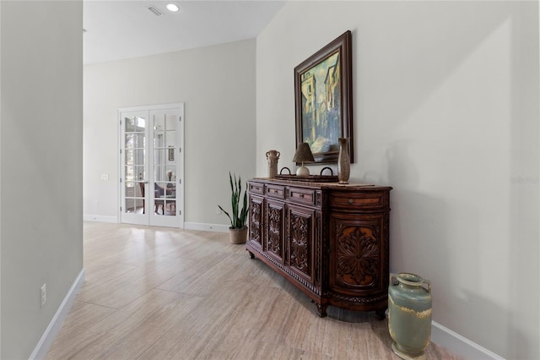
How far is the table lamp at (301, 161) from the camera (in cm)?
293.0
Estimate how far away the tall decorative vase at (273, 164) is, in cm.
352.9
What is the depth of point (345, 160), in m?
2.309
